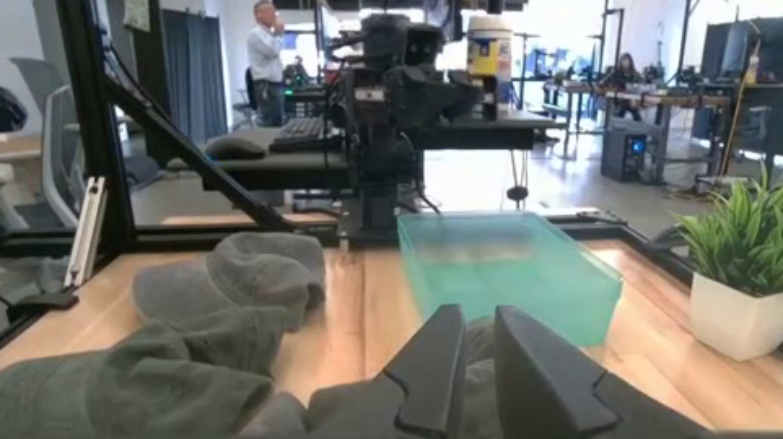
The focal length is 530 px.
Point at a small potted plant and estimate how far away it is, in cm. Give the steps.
Location: (752, 241)
Endpoints: (737, 360), (762, 179)
Apparent span = √((762 − 737)² + (360 − 179)²) = 183 px
Physical span ≈ 16.5 cm
Depth = focal length × physical span ÷ apparent span = 530 × 16.5 ÷ 183 = 47.8 cm
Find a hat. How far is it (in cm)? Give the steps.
Location: (261, 272)
Endpoints: (138, 272), (323, 284)
Apparent span = √((323 − 138)² + (284 − 272)²) = 185 px
Physical span ≈ 16.8 cm
Depth = focal length × physical span ÷ apparent span = 530 × 16.8 ÷ 185 = 48.1 cm
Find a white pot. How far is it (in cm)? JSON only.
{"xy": [741, 324], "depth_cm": 46.1}
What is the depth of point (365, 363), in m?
0.468
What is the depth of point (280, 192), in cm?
102.9
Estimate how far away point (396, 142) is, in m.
0.729
